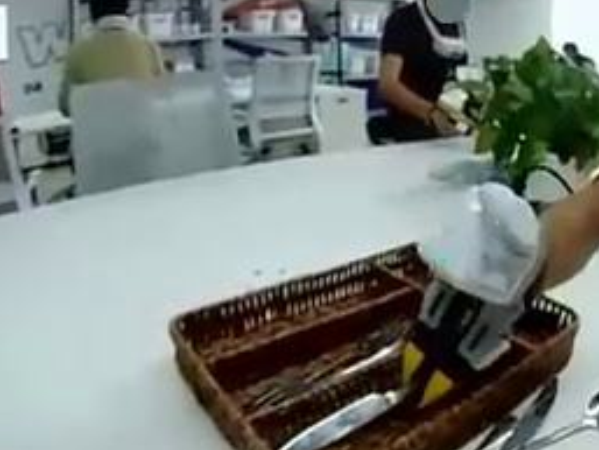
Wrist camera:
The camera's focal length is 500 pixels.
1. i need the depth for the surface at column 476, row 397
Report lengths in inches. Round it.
14 inches
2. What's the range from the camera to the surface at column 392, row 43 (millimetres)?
1646 millimetres
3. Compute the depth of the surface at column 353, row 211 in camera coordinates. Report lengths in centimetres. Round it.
91 centimetres
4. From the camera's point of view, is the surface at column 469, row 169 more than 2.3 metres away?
no
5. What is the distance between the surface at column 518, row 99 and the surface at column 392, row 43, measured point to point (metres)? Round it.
0.95 metres
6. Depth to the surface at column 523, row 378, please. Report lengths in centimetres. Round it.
39 centimetres
